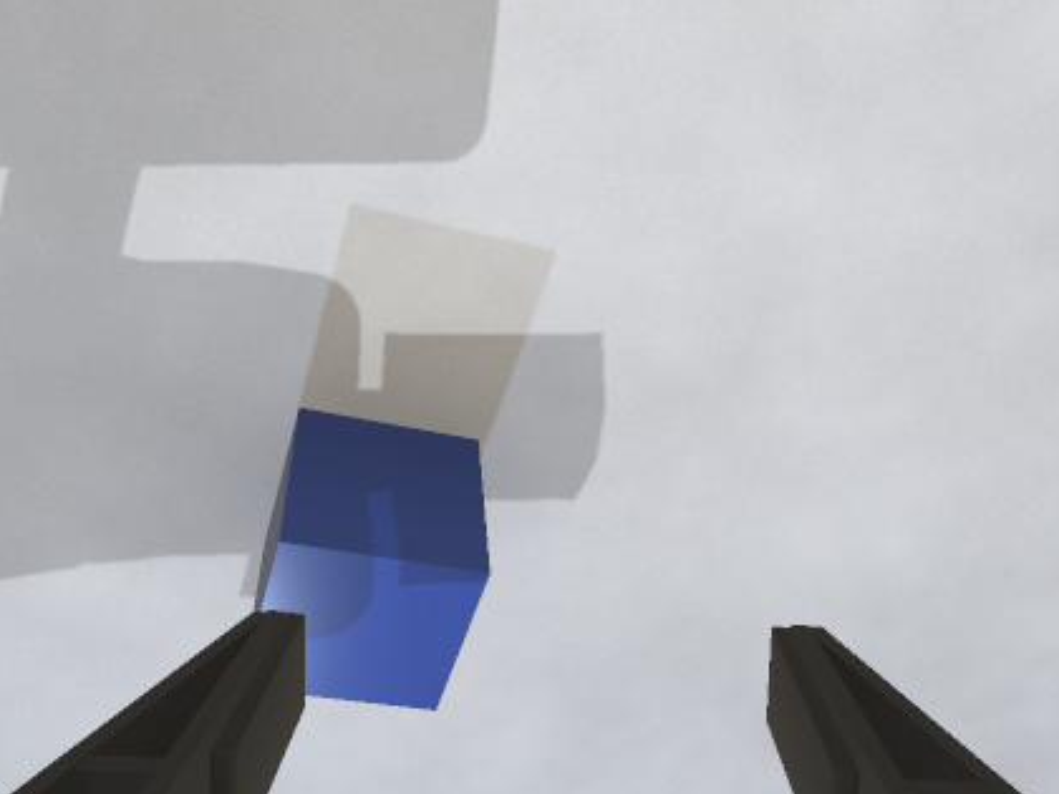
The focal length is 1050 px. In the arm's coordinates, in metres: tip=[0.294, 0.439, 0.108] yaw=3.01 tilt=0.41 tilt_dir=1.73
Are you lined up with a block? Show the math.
Block: at (376, 555)
Where the gripper would land: (490, 303)
Offset right in the image ≈ -0.019 m
Offset up in the image ≈ -0.024 m
Image right, in the arm's axes = (cos(yaw), sin(yaw)) = (cos(3.01), sin(3.01)) = (-0.991, 0.131)
Image up, in the arm's axes = (-sin(yaw), cos(yaw)) = (-0.131, -0.991)
Move = offset right * image right + offset up * image up = -0.019 * (-0.991, 0.131) + (-0.024) * (-0.131, -0.991) = (0.022, 0.021) m
Goal = tip + move = (0.294, 0.439) + (0.022, 0.021) = (0.316, 0.460) m
Distance to move = sqrt(0.022^2 + 0.021^2) = 0.030 m
Lined up (within 0.02 m)? 0.030 >= 0.02, so no
